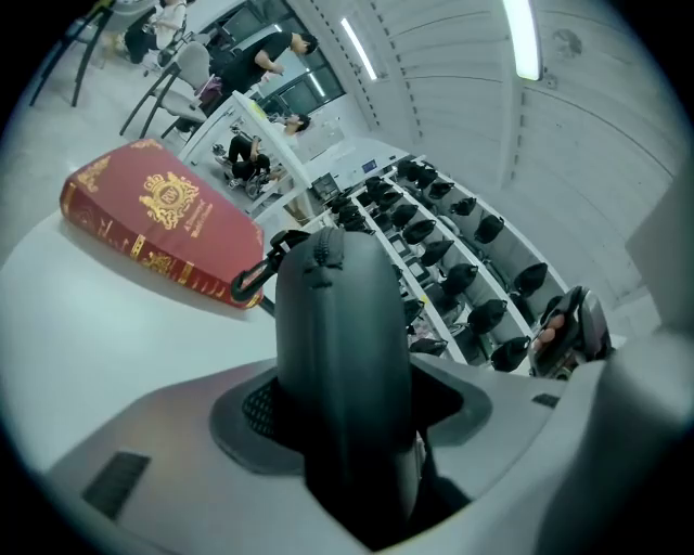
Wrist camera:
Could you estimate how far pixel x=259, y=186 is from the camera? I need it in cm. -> 168.8 centimetres
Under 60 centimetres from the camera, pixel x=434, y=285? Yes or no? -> no
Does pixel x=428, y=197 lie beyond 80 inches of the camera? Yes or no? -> no
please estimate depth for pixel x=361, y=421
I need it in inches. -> 2.5 inches
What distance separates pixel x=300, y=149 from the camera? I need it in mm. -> 3228 millimetres
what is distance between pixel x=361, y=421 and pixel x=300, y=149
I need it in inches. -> 179.6 inches
